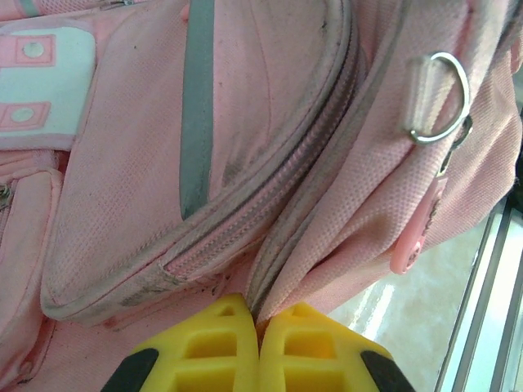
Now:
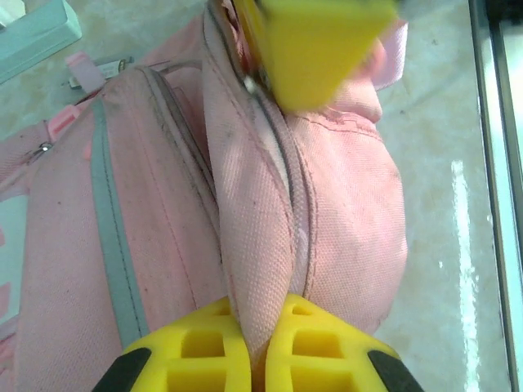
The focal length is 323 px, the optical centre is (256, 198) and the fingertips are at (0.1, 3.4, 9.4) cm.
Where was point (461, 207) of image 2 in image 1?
[429, 327]
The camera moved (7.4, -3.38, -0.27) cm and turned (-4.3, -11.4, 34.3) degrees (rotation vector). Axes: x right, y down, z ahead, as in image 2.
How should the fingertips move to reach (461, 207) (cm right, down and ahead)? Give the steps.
Same point in image 1: (429, 327)
Lens distortion: small
Corrected for the turn = (429, 327) rotated by (4.3, 11.4, -34.3) degrees = (561, 163)
Disparity in x = 561 - 461 = 100 px
Pixels from centre = 561 - 256 = 305 px
Depth = (focal length * move right - pixels from centre * move ahead) / disparity = (323 * 7.4 - 305 * (-0.27)) / 100 = (2390.2 - (-82.35)) / 100 = 2472.55 / 100 = 24.7 cm
Right of the camera ~ 15.9 cm
Down from the camera ~ 0.7 cm
Offset = (right, down, depth) - fingertips = (15.9, 0.7, 24.7) - (0.1, 3.4, 9.4) = (15.8, -2.7, 15.3) cm
Would the fingertips close on that exact spot? no
